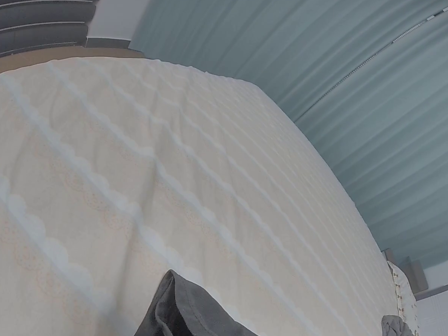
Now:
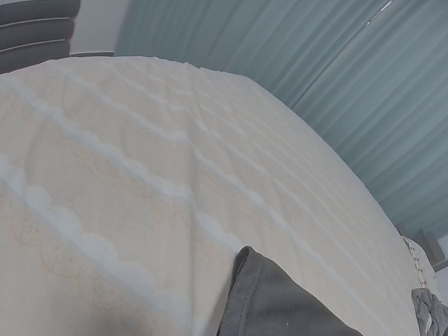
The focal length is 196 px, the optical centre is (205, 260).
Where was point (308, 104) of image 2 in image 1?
[313, 118]
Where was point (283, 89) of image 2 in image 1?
[290, 101]
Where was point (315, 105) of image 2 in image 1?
[321, 120]
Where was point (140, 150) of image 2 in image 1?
[107, 165]
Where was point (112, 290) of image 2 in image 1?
[59, 283]
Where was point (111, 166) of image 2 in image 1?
[78, 180]
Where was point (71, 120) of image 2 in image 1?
[54, 132]
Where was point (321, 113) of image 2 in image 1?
[325, 129]
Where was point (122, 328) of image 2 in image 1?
[62, 312]
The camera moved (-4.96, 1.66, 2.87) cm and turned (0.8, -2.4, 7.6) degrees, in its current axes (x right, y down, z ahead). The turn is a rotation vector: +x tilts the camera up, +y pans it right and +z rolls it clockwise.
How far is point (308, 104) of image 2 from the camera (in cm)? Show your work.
In image 1: (313, 118)
Lens distortion: too large to triangulate
Depth by eye ≈ 100.9 cm
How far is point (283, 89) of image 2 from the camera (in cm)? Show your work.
In image 1: (290, 101)
Lens distortion: too large to triangulate
Depth by eye ≈ 101.3 cm
